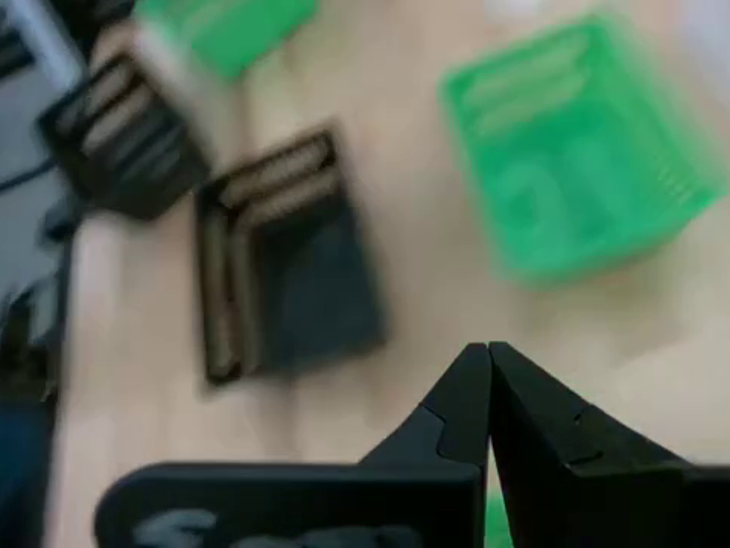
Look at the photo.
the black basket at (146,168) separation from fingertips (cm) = 36
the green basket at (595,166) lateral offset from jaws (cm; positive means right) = 9
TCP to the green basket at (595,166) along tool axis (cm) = 22
